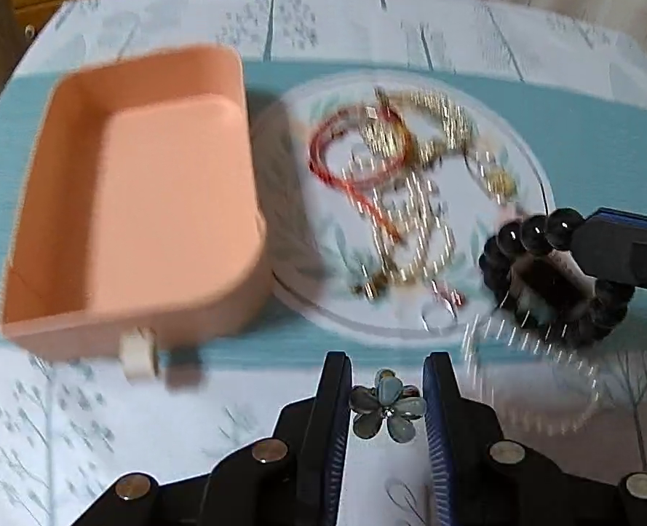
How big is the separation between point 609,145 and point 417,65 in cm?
16.8

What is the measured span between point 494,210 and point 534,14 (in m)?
0.288

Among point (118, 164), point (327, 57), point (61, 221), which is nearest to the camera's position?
point (61, 221)

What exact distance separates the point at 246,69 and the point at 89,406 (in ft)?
0.818

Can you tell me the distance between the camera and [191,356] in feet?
0.690

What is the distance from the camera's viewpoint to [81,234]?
23.6cm

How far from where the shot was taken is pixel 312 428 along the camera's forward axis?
8.9cm

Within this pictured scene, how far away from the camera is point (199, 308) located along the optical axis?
0.180 meters

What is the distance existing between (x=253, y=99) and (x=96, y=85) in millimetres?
112

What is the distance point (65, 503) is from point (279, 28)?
362 mm

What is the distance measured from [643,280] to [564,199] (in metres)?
0.178

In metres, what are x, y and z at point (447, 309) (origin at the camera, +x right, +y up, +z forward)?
(0.065, -0.024, 0.227)

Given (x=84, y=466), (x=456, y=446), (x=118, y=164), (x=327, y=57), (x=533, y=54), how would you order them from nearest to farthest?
(x=456, y=446) < (x=84, y=466) < (x=118, y=164) < (x=327, y=57) < (x=533, y=54)

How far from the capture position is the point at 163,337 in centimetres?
19.8

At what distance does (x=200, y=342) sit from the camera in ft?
0.698

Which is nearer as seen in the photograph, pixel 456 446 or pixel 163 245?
pixel 456 446

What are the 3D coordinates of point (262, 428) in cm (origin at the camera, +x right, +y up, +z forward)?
(-3.0, -7.6, 19.6)

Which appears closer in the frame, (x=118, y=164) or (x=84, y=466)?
(x=84, y=466)

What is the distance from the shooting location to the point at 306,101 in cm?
29.4

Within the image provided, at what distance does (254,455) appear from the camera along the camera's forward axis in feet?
0.264

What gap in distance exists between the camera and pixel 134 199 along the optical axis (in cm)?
25.0

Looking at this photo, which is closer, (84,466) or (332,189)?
(84,466)

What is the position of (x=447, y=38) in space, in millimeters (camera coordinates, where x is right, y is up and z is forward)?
(103, 196, 343)
